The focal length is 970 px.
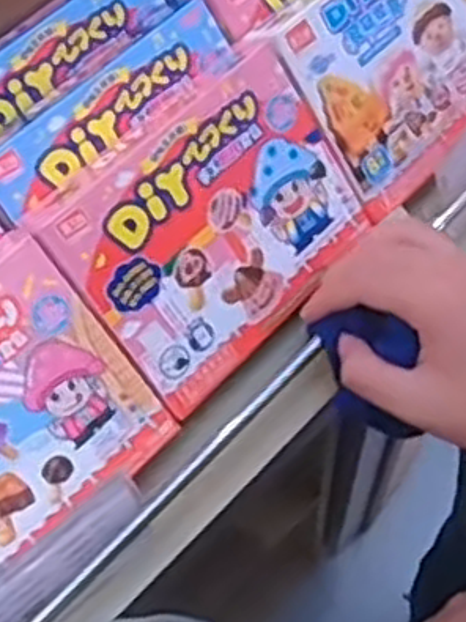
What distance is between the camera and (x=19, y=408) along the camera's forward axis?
0.448 metres

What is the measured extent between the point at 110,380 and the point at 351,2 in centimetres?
23.3

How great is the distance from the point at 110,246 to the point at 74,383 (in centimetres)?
6.6

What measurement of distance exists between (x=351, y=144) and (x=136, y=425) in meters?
0.188

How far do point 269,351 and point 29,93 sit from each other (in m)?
0.185

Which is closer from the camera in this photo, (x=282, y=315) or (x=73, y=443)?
(x=73, y=443)

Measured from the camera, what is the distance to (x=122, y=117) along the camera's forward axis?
48.2 centimetres

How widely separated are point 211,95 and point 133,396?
5.97 inches

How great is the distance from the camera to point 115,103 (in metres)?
0.479

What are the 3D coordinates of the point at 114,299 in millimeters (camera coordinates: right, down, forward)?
(-57, -6, 462)

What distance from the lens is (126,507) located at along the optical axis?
0.464m

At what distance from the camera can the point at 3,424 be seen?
44.4cm

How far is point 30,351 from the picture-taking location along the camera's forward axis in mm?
445

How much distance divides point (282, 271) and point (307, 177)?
0.052 m

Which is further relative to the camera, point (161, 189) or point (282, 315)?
point (282, 315)

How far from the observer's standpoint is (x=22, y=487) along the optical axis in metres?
0.454

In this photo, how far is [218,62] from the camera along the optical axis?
50.3cm

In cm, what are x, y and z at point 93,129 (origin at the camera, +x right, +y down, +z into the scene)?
(-7.0, -9.1, 47.6)

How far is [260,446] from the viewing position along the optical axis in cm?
51.7

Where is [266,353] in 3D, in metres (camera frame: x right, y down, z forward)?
(0.018, 0.022, 0.520)
